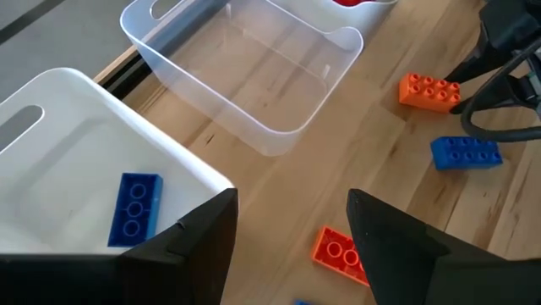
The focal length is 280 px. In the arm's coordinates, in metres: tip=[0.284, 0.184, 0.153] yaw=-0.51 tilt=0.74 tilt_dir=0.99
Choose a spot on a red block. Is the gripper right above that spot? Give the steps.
Red block: pixel (335, 254)
Where the gripper would land: (272, 239)
Offset right in the image ≈ 0.055 m
Offset up in the image ≈ -0.014 m
Image right, in the arm's axes = (cos(yaw), sin(yaw)) = (cos(-0.51), sin(-0.51)) = (0.873, -0.488)
Image up, in the arm's axes = (-sin(yaw), cos(yaw)) = (0.488, 0.873)
Move = offset right × image right + offset up × image up = 0.055 × (0.873, -0.488) + (-0.014) × (0.488, 0.873) = (0.041, -0.039) m
Goal = tip + move = (0.284, 0.184) + (0.041, -0.039) = (0.325, 0.145) m
Distance to move = √(0.041² + (-0.039)²) = 0.057 m
Lined up (within 0.02 m)? 0.057 ≥ 0.02, so no
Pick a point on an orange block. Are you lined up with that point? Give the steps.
Orange block: pixel (428, 93)
Where the gripper would land: (272, 239)
Offset right in the image ≈ 0.177 m
Offset up in the image ≈ 0.156 m
Image right, in the arm's axes = (cos(yaw), sin(yaw)) = (cos(-0.51), sin(-0.51)) = (0.873, -0.488)
Image up, in the arm's axes = (-sin(yaw), cos(yaw)) = (0.488, 0.873)
Move = offset right × image right + offset up × image up = 0.177 × (0.873, -0.488) + 0.156 × (0.488, 0.873) = (0.231, 0.050) m
Goal = tip + move = (0.284, 0.184) + (0.231, 0.050) = (0.515, 0.234) m
Distance to move = √(0.231² + 0.050²) = 0.236 m
Lined up (within 0.02 m)? 0.236 ≥ 0.02, so no
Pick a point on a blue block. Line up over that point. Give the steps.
Blue block: pixel (139, 191)
Where the gripper would land: (272, 239)
Offset right in the image ≈ -0.121 m
Offset up in the image ≈ 0.040 m
Image right, in the arm's axes = (cos(yaw), sin(yaw)) = (cos(-0.51), sin(-0.51)) = (0.873, -0.488)
Image up, in the arm's axes = (-sin(yaw), cos(yaw)) = (0.488, 0.873)
Move = offset right × image right + offset up × image up = -0.121 × (0.873, -0.488) + 0.040 × (0.488, 0.873) = (-0.086, 0.094) m
Goal = tip + move = (0.284, 0.184) + (-0.086, 0.094) = (0.198, 0.278) m
Distance to move = √((-0.086)² + 0.094²) = 0.127 m
Lined up before the move (within 0.02 m)? 0.127 ≥ 0.02, so no
